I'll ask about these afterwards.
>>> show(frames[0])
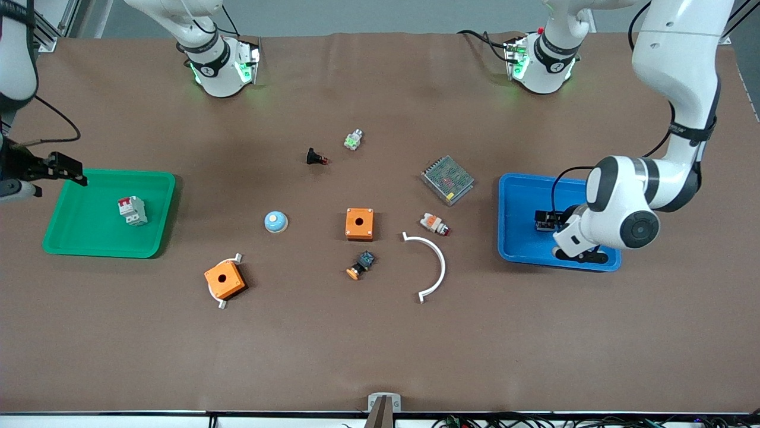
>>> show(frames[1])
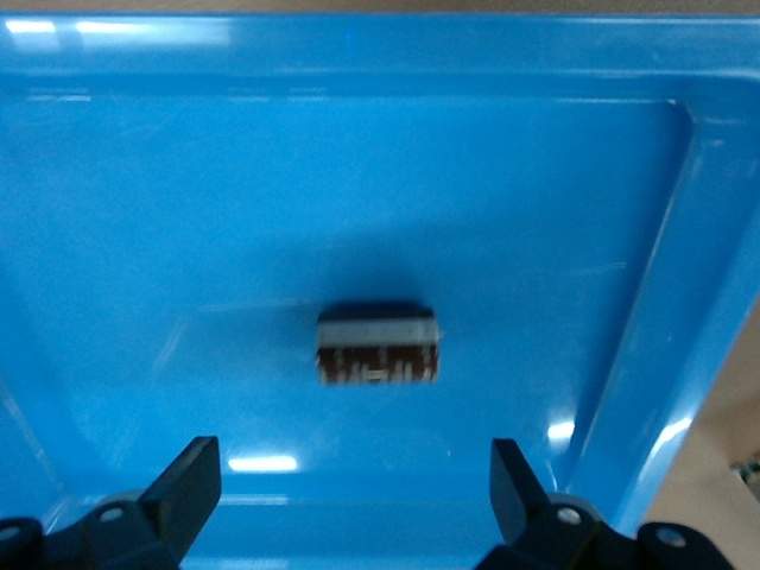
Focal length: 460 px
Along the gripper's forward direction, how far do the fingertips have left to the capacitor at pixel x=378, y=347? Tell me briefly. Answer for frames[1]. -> It's 15 mm.
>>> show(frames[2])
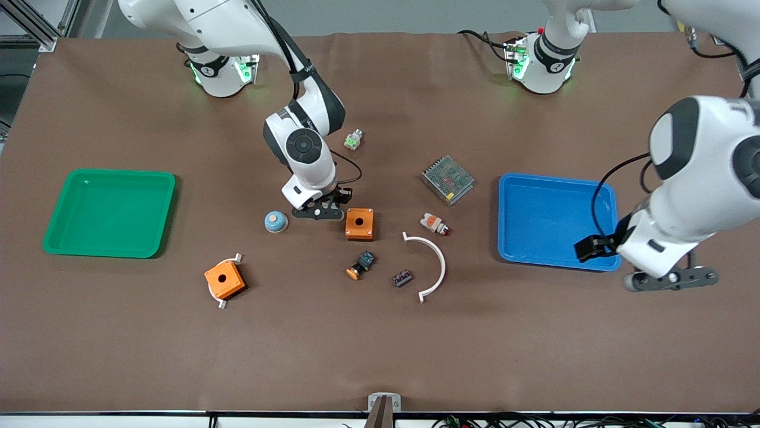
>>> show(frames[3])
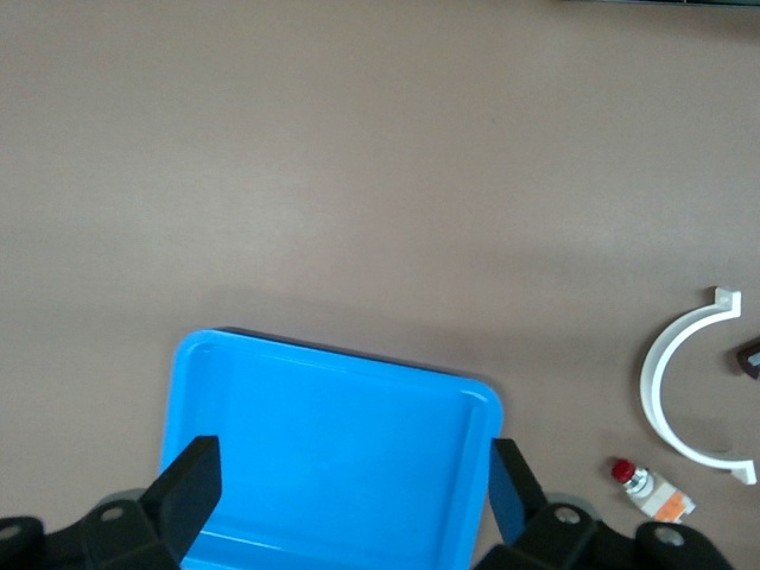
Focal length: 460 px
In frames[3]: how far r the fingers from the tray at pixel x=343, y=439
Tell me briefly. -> approx 345 mm
